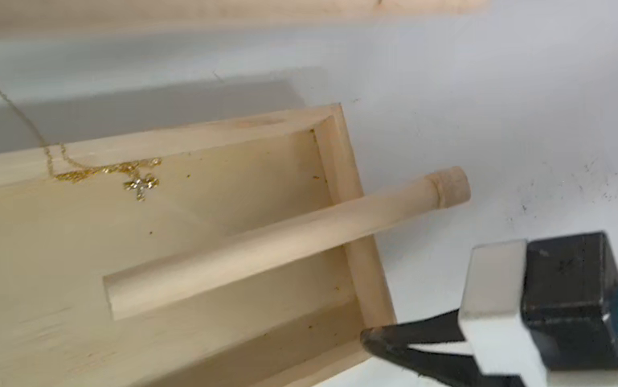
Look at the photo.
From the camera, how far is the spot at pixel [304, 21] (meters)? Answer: Somewhere near 0.123 m.
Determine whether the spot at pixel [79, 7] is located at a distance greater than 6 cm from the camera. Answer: yes
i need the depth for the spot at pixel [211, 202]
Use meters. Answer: Around 0.350 m.
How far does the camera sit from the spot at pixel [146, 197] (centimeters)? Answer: Estimated at 33.9 cm.
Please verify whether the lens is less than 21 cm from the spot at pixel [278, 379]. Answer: no
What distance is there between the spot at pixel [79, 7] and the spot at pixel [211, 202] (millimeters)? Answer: It comes to 248 mm.
